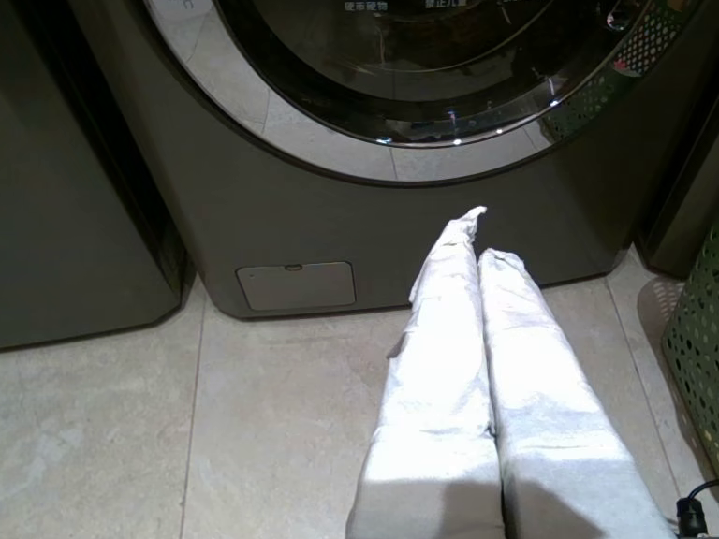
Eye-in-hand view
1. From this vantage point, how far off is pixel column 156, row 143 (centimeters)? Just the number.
72.1
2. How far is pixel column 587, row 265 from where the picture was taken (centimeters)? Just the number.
101.1
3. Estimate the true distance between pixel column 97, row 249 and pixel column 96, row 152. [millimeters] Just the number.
173
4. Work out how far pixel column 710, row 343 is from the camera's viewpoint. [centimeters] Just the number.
79.0
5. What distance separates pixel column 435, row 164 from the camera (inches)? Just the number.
29.8
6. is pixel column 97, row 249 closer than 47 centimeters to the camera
no
